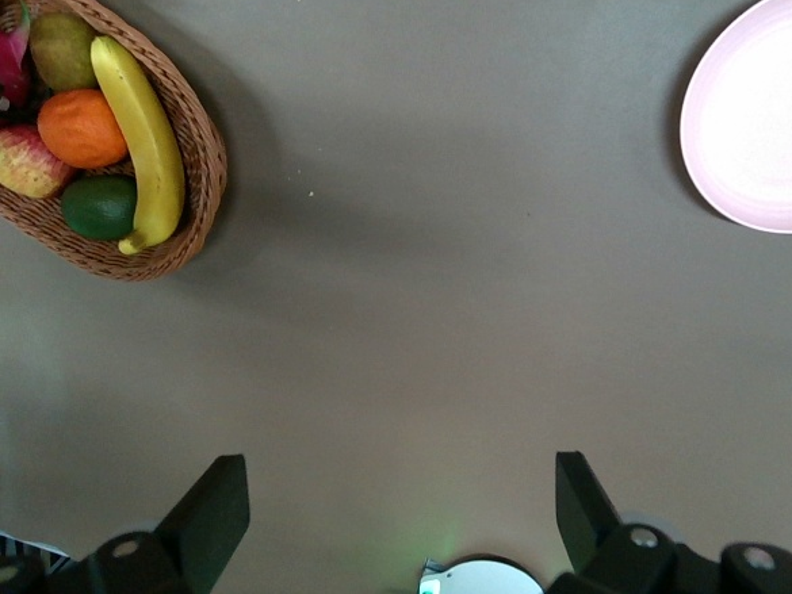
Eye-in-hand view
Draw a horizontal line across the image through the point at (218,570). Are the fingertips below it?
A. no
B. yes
A
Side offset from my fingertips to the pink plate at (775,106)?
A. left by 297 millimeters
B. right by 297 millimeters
B
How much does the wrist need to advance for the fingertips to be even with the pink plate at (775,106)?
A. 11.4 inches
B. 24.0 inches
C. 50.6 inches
A
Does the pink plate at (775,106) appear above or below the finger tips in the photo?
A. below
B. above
B
